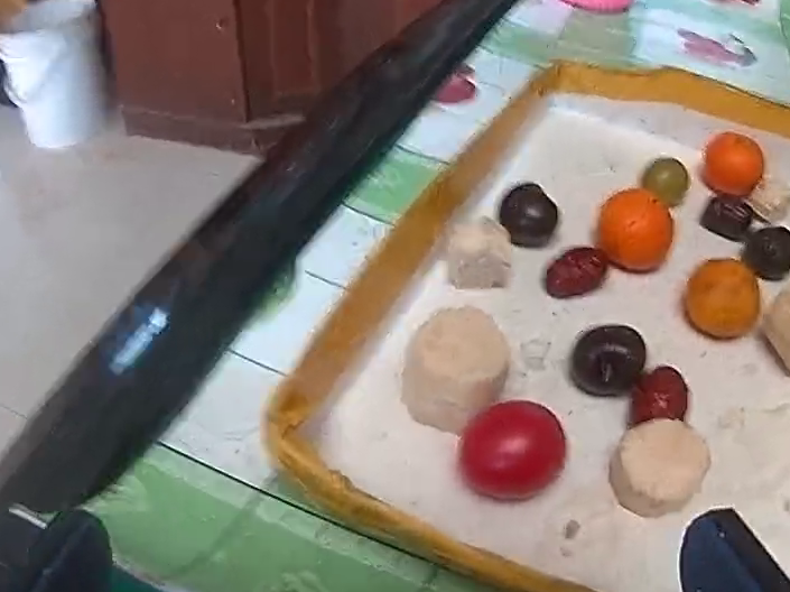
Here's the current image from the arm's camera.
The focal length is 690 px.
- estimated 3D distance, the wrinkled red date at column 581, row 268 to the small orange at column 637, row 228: 30 mm.
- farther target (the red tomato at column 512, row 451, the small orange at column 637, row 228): The small orange.
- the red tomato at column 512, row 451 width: 31 mm.
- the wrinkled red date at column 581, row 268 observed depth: 264 mm.
